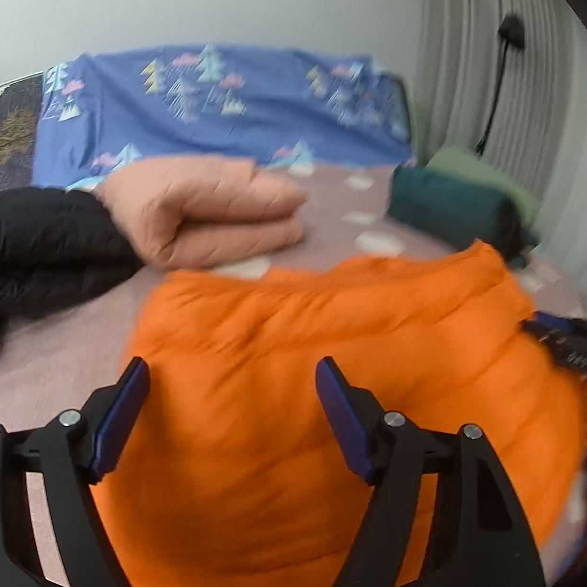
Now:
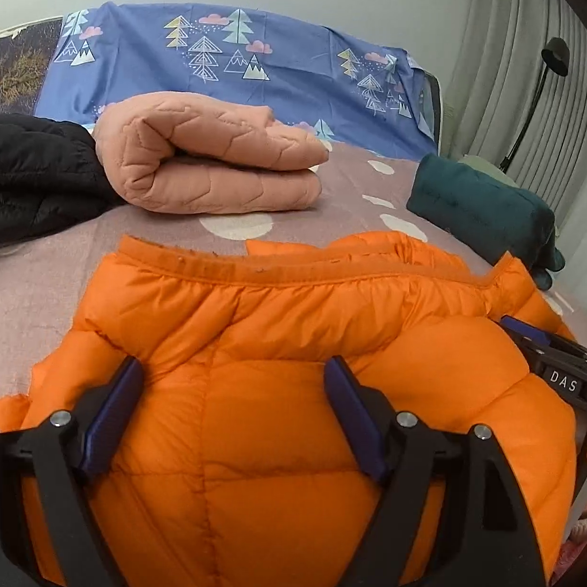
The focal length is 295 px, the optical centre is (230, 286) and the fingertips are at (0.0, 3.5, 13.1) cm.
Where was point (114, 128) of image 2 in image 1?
[135, 209]
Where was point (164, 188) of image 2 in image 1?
[183, 252]
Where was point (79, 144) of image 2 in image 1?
[101, 219]
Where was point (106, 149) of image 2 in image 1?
[132, 227]
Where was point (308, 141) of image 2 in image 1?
[287, 192]
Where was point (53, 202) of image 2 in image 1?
[93, 273]
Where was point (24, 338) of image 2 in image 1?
[99, 382]
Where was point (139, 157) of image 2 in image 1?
[160, 231]
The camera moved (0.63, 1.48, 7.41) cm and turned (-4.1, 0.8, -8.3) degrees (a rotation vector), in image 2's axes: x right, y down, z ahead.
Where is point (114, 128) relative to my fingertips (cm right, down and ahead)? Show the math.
Match in image 1: (135, 209)
Lens distortion: too large to triangulate
Depth: about 19.5 cm
Right of the camera: about -9.2 cm
Down from the camera: about -12.4 cm
From the fingertips = (right, down, depth) - fingertips = (-9.2, -12.4, 19.5) - (0.0, 3.5, 13.1) = (-9.2, -15.9, 6.4) cm
Between the fingers? no
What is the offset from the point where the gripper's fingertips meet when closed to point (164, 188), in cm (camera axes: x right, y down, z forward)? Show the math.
Match in image 1: (183, 252)
Lens distortion: too large to triangulate
Depth: about 22.2 cm
Right of the camera: about -5.3 cm
Down from the camera: about -7.8 cm
From the fingertips = (right, down, depth) - fingertips = (-5.3, -7.8, 22.2) - (0.0, 3.5, 13.1) = (-5.3, -11.3, 9.1) cm
Between the fingers? no
